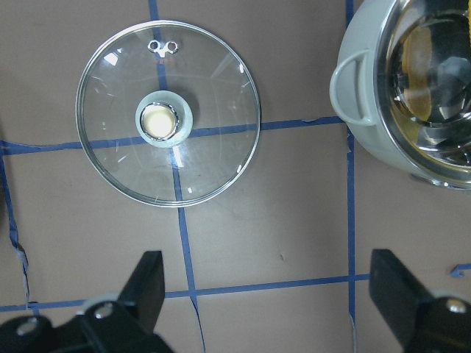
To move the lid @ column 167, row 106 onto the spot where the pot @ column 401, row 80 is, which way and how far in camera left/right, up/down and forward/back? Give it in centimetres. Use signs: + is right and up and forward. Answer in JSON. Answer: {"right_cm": 27.2, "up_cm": 3.4, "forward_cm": 1.6}
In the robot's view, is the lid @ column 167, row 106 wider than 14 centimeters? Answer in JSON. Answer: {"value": true}
